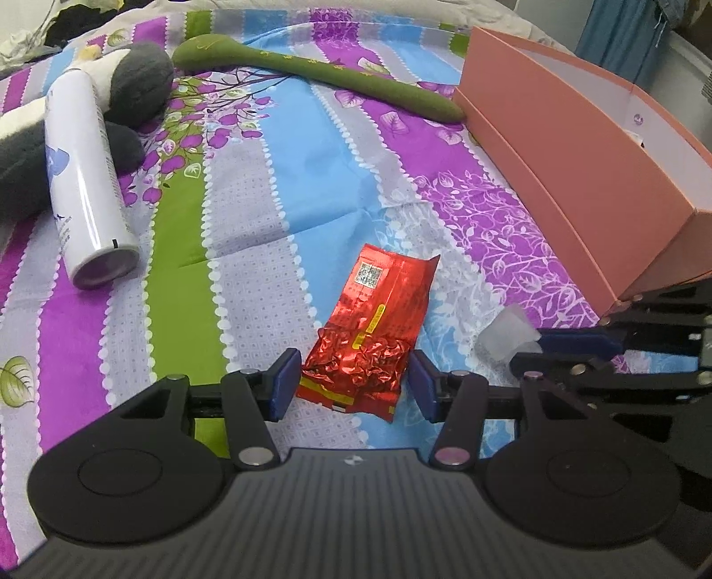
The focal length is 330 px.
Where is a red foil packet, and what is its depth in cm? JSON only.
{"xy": [352, 370], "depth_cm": 15.3}
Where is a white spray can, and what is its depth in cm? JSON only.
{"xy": [97, 242], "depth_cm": 16.3}
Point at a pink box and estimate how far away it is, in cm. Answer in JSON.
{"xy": [624, 214], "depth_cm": 16.1}
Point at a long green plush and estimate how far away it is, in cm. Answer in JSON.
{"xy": [206, 51], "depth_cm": 36.3}
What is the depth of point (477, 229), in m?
0.24
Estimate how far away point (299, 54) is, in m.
0.41
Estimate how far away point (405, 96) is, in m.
0.33
